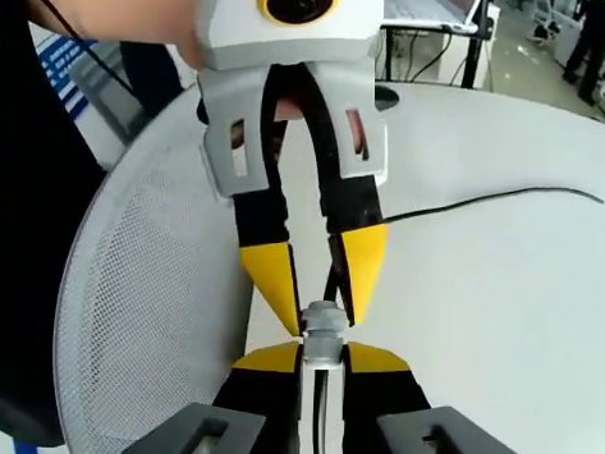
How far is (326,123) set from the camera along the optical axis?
0.380 ft

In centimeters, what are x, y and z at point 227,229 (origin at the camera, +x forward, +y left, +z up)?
(32.0, 9.1, -0.4)

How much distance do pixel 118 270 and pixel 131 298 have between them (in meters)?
0.03

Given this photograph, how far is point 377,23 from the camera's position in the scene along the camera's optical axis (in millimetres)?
84

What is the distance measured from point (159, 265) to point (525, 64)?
354.0 cm

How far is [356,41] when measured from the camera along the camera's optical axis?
0.09 meters

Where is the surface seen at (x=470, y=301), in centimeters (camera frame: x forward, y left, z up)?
(24.5, -18.0, -8.3)

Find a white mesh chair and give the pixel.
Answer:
[150,319]

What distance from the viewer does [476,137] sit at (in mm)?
365

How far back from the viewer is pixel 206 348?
0.865 ft

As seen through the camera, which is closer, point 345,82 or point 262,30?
point 262,30

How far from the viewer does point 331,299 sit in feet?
0.44

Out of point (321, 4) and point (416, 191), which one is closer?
point (321, 4)

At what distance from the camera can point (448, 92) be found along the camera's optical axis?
436 millimetres

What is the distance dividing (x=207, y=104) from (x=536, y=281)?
14.68 inches

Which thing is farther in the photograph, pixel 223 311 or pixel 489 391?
pixel 223 311

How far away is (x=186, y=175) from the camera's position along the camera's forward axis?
281mm

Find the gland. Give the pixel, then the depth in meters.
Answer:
(321, 329), 0.114 meters

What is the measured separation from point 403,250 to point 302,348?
8.55 inches
